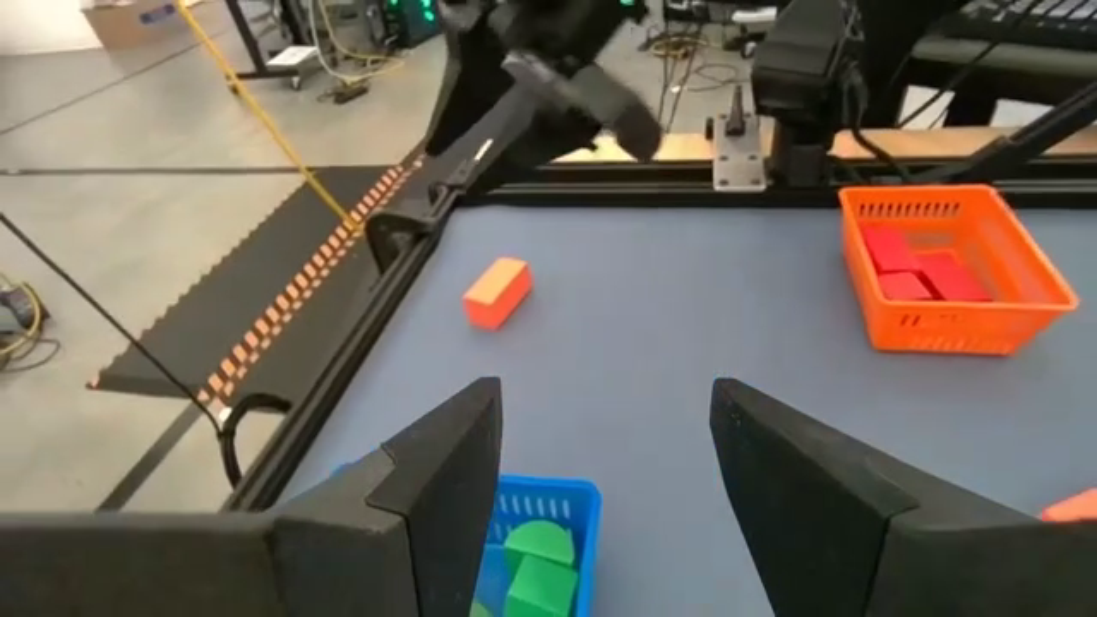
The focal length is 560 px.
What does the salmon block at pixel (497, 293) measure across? About 1.7 inches.
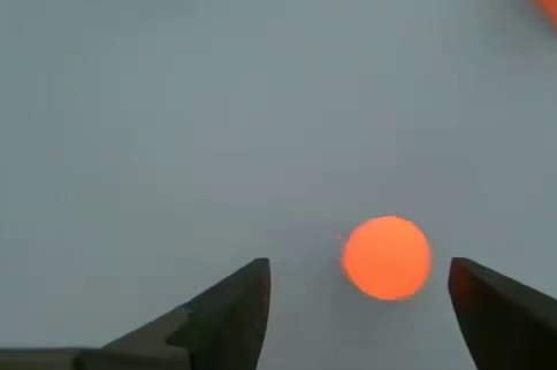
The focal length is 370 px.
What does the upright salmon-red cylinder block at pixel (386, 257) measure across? About 1.2 inches.
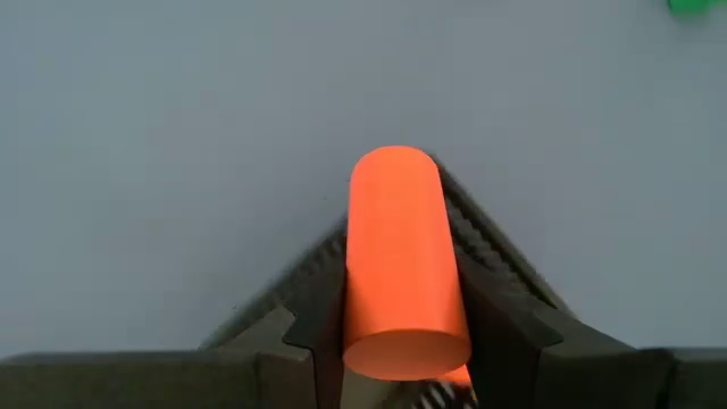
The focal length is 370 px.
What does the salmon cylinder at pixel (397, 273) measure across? About 1.1 inches.
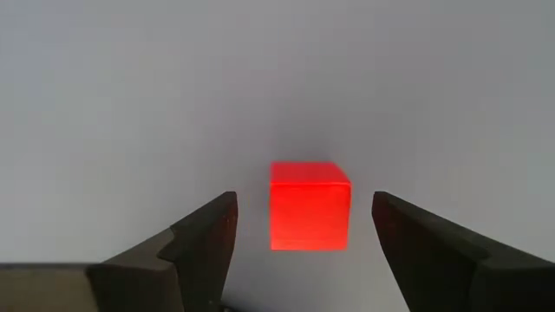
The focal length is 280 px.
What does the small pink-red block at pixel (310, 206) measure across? About 1.2 inches.
